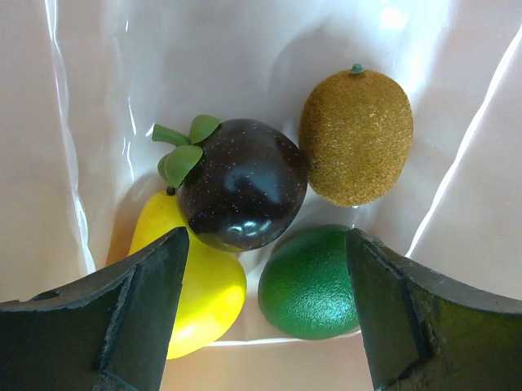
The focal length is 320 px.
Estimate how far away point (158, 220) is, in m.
0.17
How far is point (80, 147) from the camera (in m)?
0.15
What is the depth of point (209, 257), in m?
0.17
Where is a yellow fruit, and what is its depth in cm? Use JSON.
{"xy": [204, 293], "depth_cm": 16.7}
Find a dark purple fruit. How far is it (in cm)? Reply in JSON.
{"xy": [242, 186], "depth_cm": 13.6}
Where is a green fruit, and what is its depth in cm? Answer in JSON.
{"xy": [314, 281], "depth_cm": 18.0}
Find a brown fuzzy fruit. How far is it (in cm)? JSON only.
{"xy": [356, 136], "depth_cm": 14.7}
